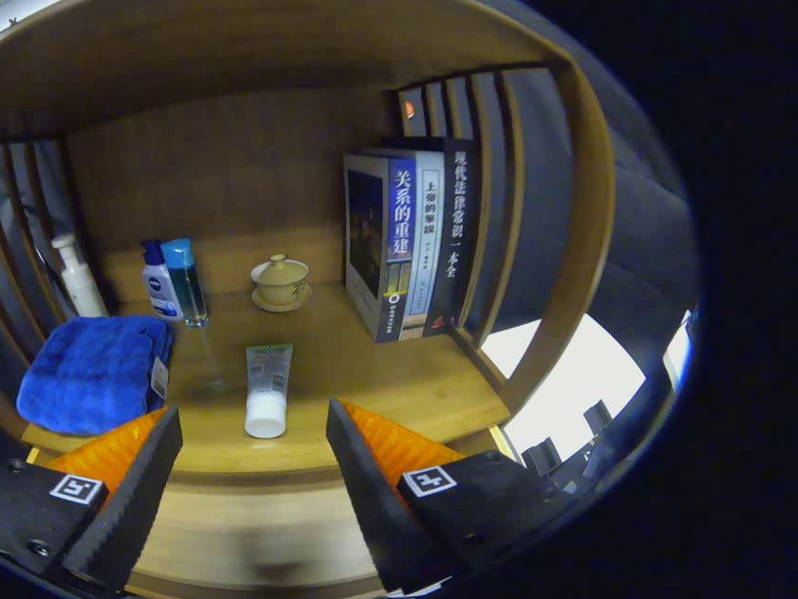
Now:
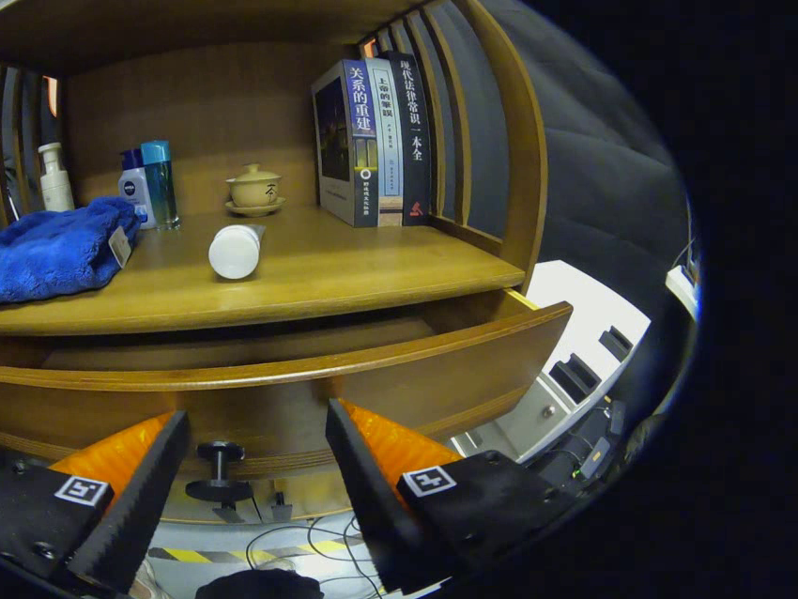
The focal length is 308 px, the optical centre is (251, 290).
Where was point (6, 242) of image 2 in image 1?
[51, 373]
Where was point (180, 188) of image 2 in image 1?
[204, 269]
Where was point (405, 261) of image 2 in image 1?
[411, 409]
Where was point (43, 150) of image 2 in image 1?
[58, 246]
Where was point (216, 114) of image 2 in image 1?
[237, 188]
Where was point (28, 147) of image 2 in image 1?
[39, 240]
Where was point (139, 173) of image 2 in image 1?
[162, 271]
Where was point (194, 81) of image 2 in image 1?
[210, 146]
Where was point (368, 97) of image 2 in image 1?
[411, 211]
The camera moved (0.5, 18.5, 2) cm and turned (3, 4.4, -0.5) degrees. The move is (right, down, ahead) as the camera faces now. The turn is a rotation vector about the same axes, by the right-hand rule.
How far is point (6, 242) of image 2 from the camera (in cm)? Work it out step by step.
Same point in image 1: (51, 373)
Lens distortion: too large to triangulate
Depth ≈ 25.6 cm
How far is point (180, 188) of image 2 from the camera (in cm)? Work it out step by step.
Same point in image 1: (204, 269)
Lens distortion: too large to triangulate
Depth ≈ 50.6 cm
